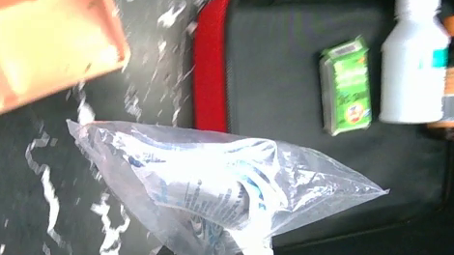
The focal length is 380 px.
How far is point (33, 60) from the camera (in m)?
0.263
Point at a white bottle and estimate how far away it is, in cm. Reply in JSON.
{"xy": [414, 58], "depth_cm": 28.2}
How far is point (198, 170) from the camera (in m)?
0.137
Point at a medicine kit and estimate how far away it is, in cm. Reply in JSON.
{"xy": [209, 67], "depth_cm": 24.3}
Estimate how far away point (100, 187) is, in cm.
30.0
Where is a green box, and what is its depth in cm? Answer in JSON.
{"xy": [347, 83], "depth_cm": 29.2}
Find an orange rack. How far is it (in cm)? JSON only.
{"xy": [14, 29], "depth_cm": 25.6}
